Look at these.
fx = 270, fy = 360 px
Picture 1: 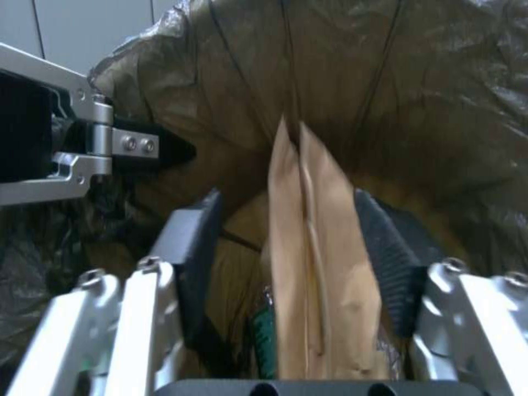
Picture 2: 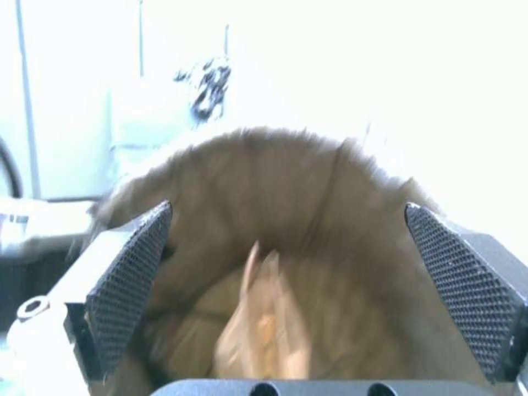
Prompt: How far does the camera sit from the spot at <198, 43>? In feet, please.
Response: About 5.4 feet from the camera.

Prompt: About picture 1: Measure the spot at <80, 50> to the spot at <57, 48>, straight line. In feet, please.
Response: It comes to 0.3 feet.

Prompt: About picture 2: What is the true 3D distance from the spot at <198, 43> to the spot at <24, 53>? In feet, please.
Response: approx 2.8 feet

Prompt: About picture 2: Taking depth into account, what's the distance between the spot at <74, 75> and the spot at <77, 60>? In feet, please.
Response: My estimate is 0.2 feet.

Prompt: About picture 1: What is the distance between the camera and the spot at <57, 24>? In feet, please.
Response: 4.2 feet.

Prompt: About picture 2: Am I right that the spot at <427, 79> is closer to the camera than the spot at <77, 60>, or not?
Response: Yes.

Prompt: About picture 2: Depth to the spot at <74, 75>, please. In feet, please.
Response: 4.5 feet.

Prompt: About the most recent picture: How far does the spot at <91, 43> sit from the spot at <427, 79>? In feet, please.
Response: I get 5.0 feet.

